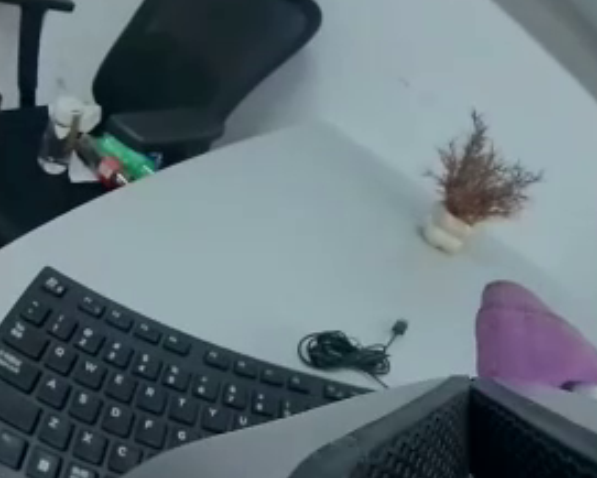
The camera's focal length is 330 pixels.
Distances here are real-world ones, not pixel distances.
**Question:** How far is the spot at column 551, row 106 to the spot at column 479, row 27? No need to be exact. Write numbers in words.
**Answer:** Twelve inches

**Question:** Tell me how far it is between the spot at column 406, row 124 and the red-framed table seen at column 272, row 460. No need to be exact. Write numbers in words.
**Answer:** Not visible

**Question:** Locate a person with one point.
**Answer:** Not in frame

